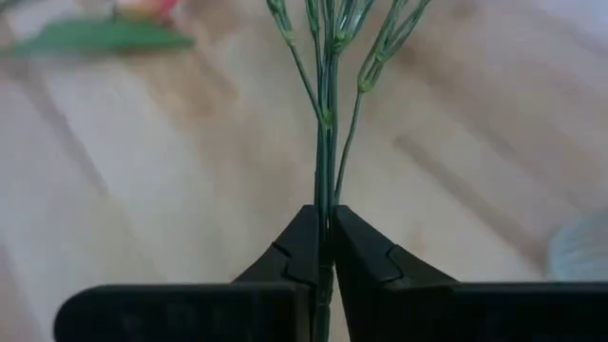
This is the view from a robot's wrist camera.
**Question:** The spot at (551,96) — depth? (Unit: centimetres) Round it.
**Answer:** 19 cm, roughly.

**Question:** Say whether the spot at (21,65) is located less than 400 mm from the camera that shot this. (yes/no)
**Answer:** yes

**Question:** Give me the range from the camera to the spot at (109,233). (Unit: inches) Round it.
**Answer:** The spot at (109,233) sits about 6 in away.

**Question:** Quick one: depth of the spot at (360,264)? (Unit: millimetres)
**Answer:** Maybe 68 mm.

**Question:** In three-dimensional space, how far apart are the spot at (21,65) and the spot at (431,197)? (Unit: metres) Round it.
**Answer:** That's roughly 0.25 m.

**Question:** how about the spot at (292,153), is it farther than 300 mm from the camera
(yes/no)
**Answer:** no

